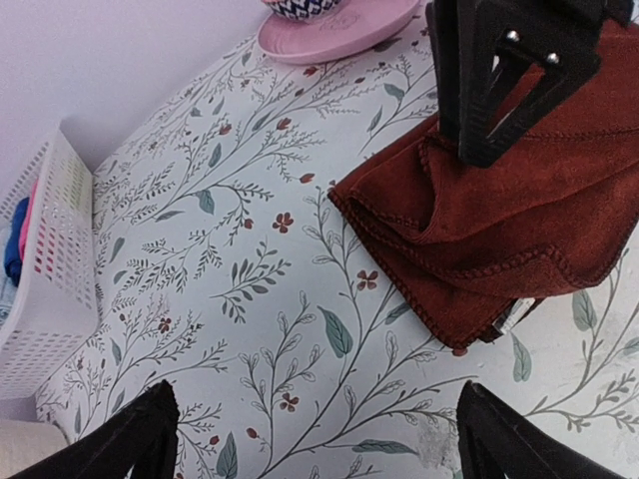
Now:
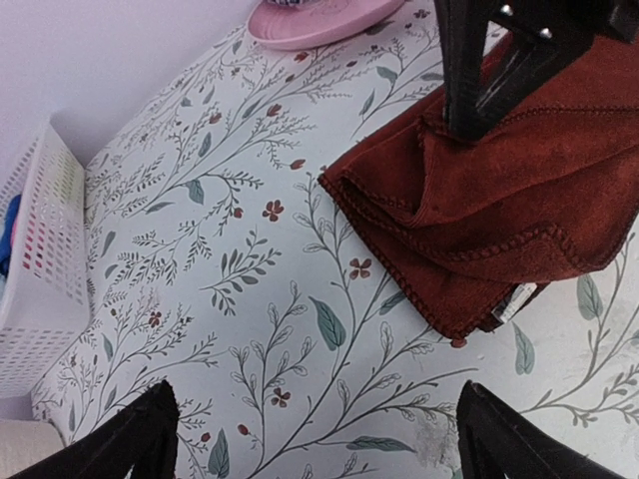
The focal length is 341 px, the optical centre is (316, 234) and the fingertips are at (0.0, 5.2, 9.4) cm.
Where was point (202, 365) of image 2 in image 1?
[212, 371]
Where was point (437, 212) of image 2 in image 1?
[445, 230]
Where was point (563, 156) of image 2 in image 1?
[564, 179]
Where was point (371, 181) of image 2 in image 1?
[379, 200]
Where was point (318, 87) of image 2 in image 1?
[326, 102]
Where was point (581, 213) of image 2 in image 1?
[578, 230]
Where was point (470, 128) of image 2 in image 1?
[479, 154]
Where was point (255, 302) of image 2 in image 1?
[265, 311]
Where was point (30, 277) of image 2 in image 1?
[40, 281]
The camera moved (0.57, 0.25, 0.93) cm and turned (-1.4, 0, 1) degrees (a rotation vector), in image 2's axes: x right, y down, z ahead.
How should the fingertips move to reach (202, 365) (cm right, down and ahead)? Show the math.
Same point in image 1: (212, 371)
Lens distortion: too large to triangulate
Estimated depth ≈ 20.7 cm
Right of the camera ≈ -7.6 cm
Down from the camera ≈ 8.7 cm
Offset = (right, down, depth) - fingertips = (-7.6, 8.7, 20.7) - (0.0, 5.2, 9.4) = (-7.6, 3.5, 11.3) cm
Between the fingers? no
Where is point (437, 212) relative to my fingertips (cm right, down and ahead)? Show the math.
Same point in image 1: (445, 230)
Lens distortion: small
Without the rotation = (445, 230) rotated by (1.4, 0, -1) degrees = (445, 219)
Parallax in x = 445 - 437 = 8 px, too small to triangulate
Estimated depth ≈ 16.4 cm
Right of the camera ≈ 6.1 cm
Down from the camera ≈ -1.1 cm
Offset = (right, down, depth) - fingertips = (6.1, -1.1, 16.4) - (0.0, 5.2, 9.4) = (6.1, -6.3, 7.0) cm
Between the fingers? no
